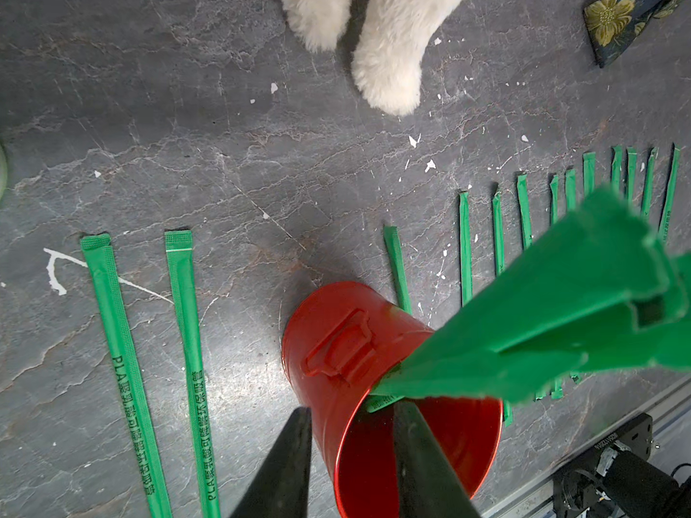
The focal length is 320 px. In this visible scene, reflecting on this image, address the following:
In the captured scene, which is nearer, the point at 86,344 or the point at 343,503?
the point at 343,503

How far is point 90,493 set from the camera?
20.6cm

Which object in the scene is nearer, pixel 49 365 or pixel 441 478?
pixel 441 478

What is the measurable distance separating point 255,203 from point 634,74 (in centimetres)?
43.6

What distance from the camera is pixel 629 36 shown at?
0.303m

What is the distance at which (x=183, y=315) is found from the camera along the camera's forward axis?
0.204 metres

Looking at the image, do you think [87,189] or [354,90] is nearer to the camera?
[87,189]

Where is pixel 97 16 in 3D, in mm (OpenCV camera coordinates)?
(-130, -119, 168)

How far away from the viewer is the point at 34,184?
171 millimetres

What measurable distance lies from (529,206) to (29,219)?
0.375m

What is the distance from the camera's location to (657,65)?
360mm

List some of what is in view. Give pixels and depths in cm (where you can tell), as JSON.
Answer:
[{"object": "red can", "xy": [333, 368], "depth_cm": 15.4}, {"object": "straws", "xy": [543, 319]}]

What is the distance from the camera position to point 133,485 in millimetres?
215

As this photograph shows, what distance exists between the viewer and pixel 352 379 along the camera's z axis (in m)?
0.144

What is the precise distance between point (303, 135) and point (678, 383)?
2.211 feet

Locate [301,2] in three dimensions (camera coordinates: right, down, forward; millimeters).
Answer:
(-25, -138, 181)

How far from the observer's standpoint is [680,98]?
38.9 centimetres

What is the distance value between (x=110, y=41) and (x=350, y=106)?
0.462 ft
